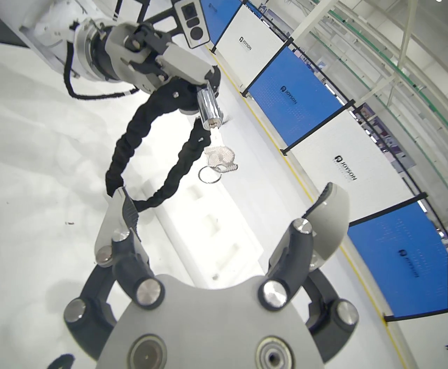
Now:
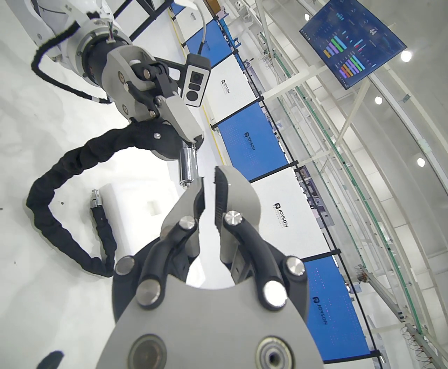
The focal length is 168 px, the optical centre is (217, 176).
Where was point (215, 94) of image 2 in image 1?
[236, 57]
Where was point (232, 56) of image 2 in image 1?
[243, 6]
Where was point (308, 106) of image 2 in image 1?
[352, 29]
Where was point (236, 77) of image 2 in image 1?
[254, 28]
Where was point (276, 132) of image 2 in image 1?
[320, 74]
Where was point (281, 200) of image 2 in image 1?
[342, 151]
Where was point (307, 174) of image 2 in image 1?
[371, 113]
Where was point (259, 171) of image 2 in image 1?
[309, 124]
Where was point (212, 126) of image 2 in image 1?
[242, 93]
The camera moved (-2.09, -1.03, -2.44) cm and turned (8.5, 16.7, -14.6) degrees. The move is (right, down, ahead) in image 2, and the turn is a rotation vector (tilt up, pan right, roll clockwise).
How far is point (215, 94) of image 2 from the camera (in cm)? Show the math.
In image 1: (236, 57)
Lens distortion: small
With the camera's turn undone = (236, 57) rotated by (-8.5, -16.7, 14.6) degrees = (211, 94)
Disparity in x = 211 − 215 = -4 px, too small to triangulate
Depth by eye ≈ 369.8 cm
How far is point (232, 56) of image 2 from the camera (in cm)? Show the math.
In image 1: (243, 6)
Lens distortion: too large to triangulate
Depth by eye ≈ 359.0 cm
